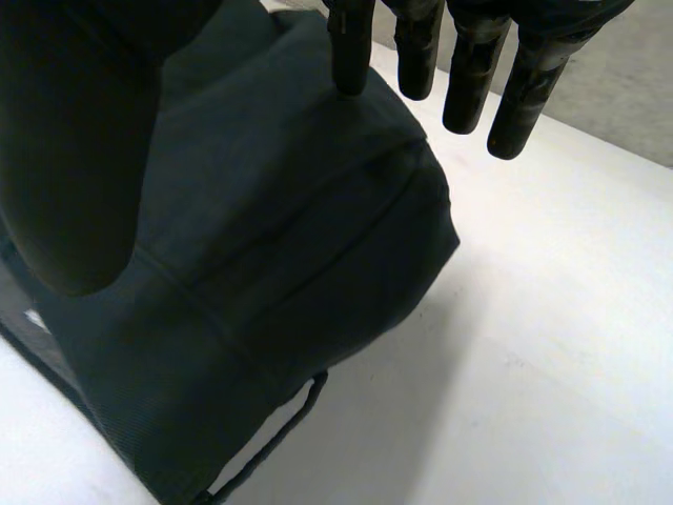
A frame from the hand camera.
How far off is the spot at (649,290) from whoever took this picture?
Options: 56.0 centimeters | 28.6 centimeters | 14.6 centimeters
28.6 centimeters
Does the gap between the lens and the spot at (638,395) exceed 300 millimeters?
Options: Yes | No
No
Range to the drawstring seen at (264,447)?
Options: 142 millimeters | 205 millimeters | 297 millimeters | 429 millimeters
142 millimeters
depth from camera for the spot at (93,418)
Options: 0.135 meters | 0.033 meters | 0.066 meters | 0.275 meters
0.135 meters
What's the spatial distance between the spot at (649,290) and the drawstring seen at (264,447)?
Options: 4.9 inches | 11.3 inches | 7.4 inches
11.3 inches
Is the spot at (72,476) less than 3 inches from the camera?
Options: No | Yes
No
